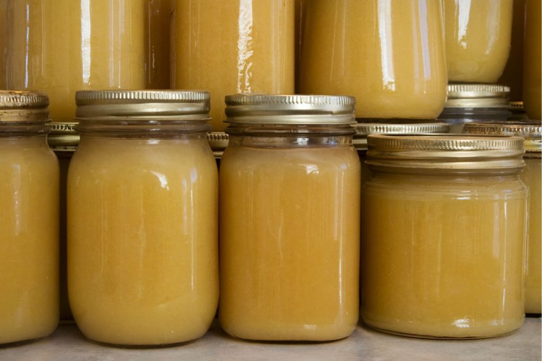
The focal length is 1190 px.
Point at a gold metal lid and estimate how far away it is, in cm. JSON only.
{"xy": [446, 153], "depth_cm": 63.2}
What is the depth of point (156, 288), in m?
0.62
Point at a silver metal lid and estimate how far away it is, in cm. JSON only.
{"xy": [142, 104], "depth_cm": 61.1}
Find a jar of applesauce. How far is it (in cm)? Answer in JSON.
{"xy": [143, 218], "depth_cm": 61.3}
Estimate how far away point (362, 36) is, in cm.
71.2
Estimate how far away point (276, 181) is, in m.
0.62
